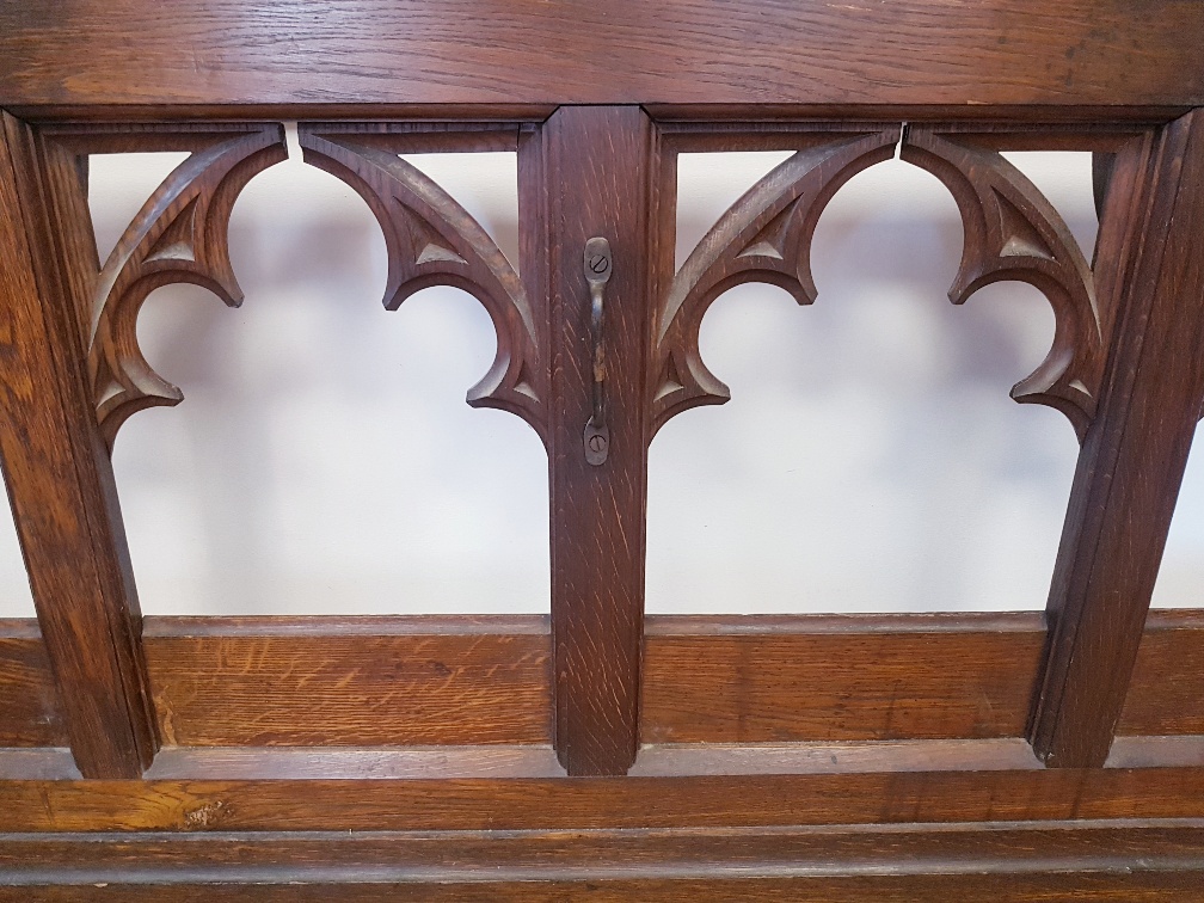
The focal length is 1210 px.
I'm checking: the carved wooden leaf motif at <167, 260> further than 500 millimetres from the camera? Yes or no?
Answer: yes
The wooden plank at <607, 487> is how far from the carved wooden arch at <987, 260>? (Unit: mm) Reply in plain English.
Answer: As the crow flies, the carved wooden arch at <987, 260> to the wooden plank at <607, 487> is 254 millimetres.
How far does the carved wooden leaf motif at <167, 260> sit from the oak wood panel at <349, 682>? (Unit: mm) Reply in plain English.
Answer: distance from the oak wood panel at <349, 682> to the carved wooden leaf motif at <167, 260> is roughly 290 millimetres
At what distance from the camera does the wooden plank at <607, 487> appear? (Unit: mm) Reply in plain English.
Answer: The wooden plank at <607, 487> is at a depth of 717 millimetres.
